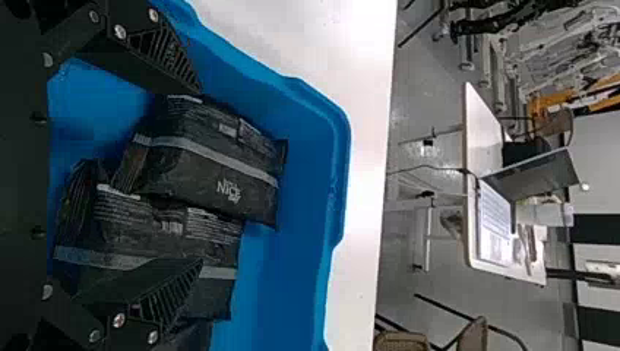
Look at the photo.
When you look at this picture and think about how far things are from the camera, which would you say is nearer, the surface at (588, 326) or the surface at (446, 275)?
The surface at (446, 275).
distance camera the surface at (350, 22)
45.5 centimeters.
So how far away from us is the surface at (5, 161) in this picture?
7.8 centimeters.
Is the surface at (21, 304) more than 5 centimeters from where the picture was taken? Answer yes or no.
Yes.
Work out whether the surface at (2, 144) or the surface at (401, 32) is the more distant one.
The surface at (401, 32).
